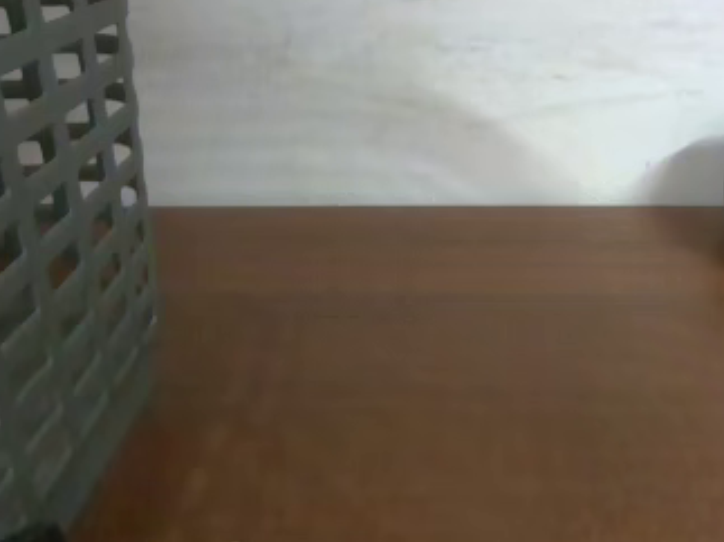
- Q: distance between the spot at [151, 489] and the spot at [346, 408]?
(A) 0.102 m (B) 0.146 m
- (A) 0.102 m
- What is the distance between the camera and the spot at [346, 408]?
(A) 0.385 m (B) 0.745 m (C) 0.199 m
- (A) 0.385 m
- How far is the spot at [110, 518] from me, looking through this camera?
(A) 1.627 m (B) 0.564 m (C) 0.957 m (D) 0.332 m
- (D) 0.332 m
